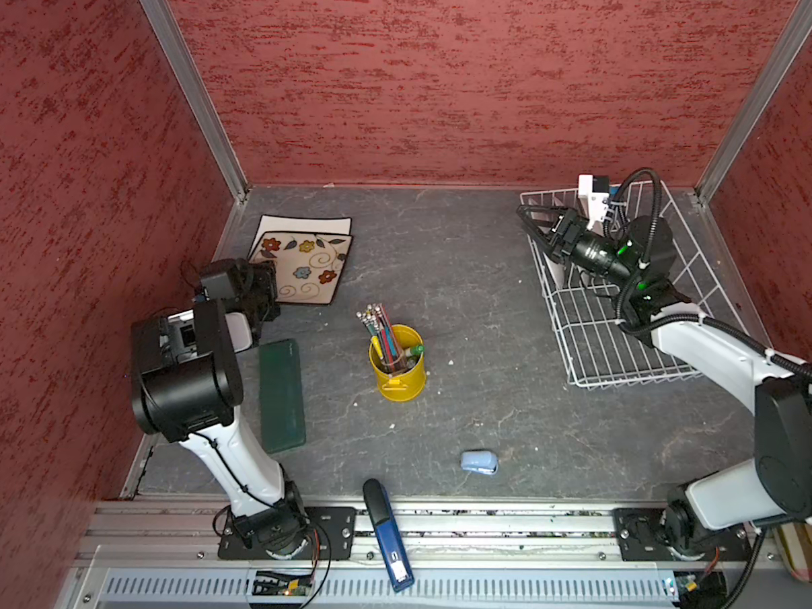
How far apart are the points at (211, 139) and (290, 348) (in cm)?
54.4
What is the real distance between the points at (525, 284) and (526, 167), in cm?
33.1
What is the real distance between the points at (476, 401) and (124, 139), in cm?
77.2
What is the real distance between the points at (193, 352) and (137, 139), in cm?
51.1
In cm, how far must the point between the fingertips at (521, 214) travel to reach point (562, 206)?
8.8
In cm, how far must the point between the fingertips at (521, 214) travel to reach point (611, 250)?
15.0
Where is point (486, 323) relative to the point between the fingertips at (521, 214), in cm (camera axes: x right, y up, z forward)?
-4.0, -21.5, 21.8
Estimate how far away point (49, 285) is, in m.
0.679
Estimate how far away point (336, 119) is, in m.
1.120
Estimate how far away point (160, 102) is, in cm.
95.4
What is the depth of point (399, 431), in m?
0.857
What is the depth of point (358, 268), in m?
1.091
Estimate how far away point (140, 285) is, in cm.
88.3
